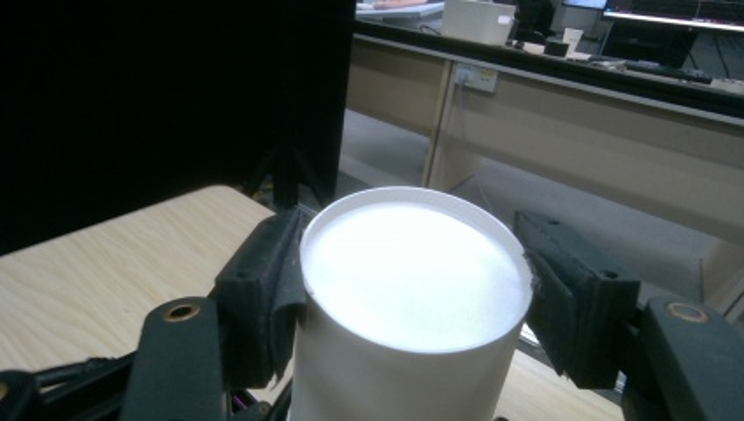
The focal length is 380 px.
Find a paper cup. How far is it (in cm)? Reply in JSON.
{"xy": [416, 274], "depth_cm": 8.6}
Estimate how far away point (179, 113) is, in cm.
105.1
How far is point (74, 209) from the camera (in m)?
0.943
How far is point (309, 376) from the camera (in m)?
0.084
